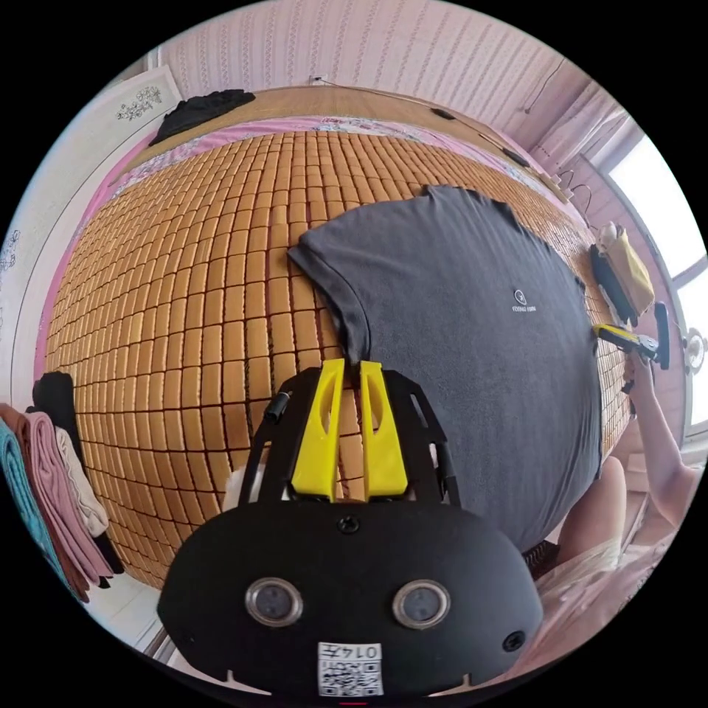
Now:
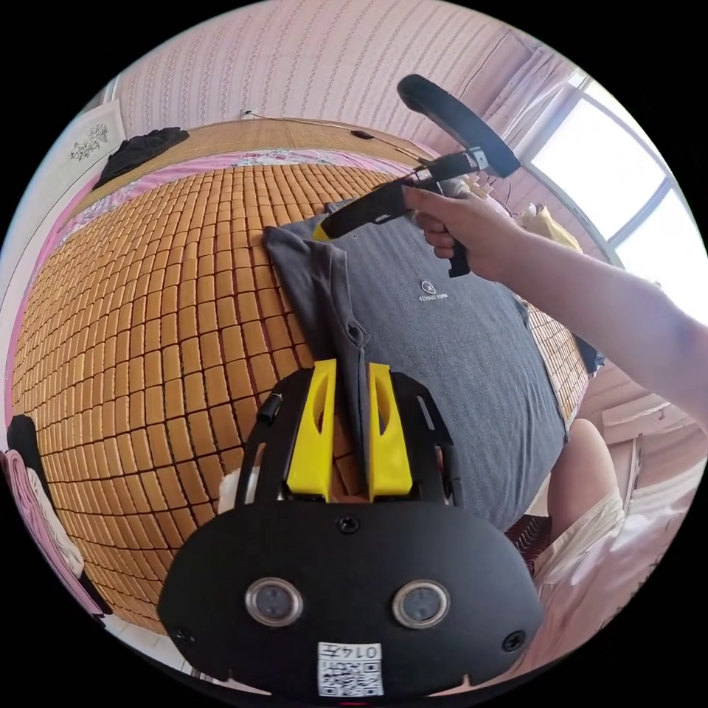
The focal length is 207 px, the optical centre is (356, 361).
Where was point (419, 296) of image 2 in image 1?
[512, 305]
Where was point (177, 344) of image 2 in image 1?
[265, 318]
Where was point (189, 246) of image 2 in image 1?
[277, 209]
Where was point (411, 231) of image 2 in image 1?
[506, 232]
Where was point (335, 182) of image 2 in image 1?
[428, 162]
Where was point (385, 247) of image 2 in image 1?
[483, 245]
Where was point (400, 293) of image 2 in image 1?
[497, 299]
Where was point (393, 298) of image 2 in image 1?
[490, 304]
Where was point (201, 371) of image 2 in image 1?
[294, 352]
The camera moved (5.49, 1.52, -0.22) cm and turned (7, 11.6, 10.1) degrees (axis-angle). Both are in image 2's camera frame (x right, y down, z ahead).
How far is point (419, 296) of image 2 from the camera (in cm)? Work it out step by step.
Same point in image 1: (512, 305)
Lens distortion: too large to triangulate
Depth ≈ 26.1 cm
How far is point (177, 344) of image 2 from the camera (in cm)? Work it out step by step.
Same point in image 1: (265, 318)
Lens distortion: too large to triangulate
Depth ≈ 15.3 cm
